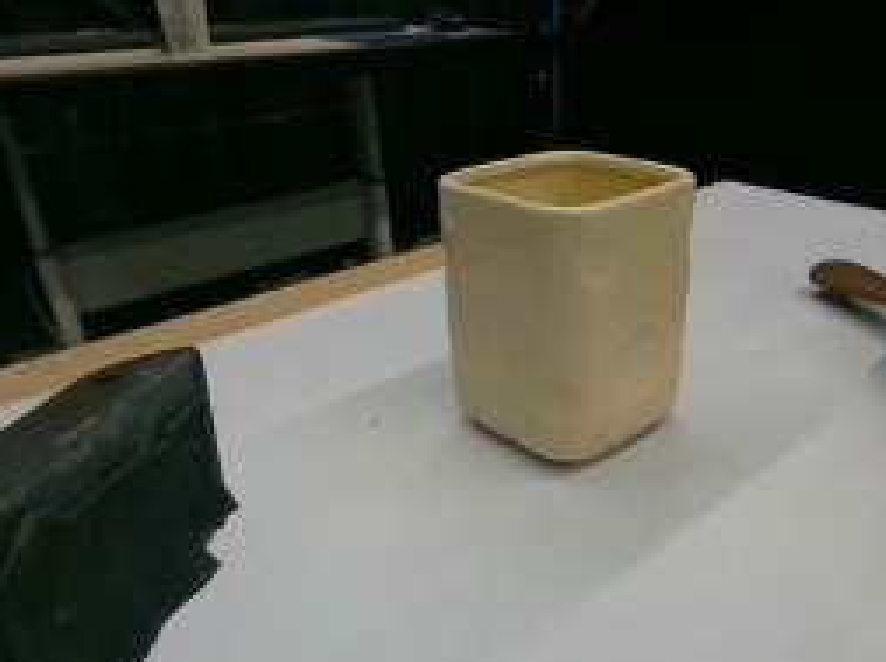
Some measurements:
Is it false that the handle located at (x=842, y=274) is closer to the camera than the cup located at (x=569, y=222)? yes
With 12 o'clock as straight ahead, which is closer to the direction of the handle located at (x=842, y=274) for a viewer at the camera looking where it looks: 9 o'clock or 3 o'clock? 3 o'clock
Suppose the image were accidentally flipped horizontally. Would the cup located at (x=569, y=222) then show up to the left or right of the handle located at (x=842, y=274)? right
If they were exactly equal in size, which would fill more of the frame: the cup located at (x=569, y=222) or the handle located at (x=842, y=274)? the cup
